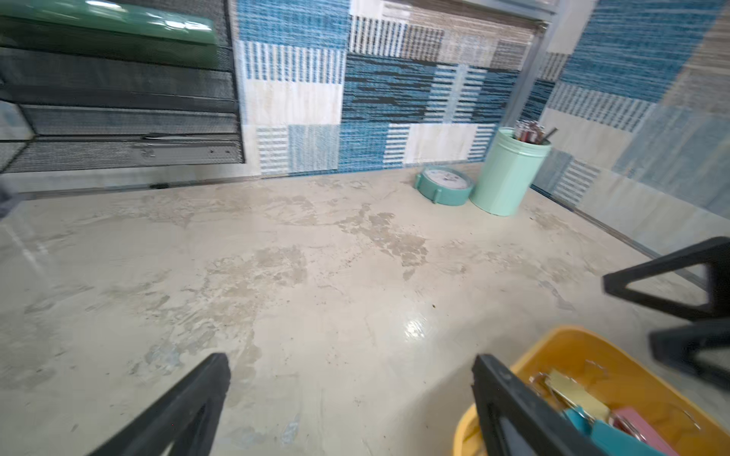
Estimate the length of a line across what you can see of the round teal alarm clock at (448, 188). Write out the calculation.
Actual span ≈ 12.2 cm
Edge pixels: (418, 174), (468, 197)
Apparent span = √((468 - 418)² + (197 - 174)²) = 55 px
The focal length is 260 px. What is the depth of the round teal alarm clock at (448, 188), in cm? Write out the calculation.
Depth = focal length · actual span / apparent span = 260 · 12.2 / 55 = 57.7 cm
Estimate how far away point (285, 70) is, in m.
0.51
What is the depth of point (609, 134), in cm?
59.4
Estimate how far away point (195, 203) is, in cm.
47.9
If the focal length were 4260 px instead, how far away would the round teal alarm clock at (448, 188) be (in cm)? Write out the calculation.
Depth = focal length · actual span / apparent span = 4260 · 12.2 / 55 = 944.9 cm
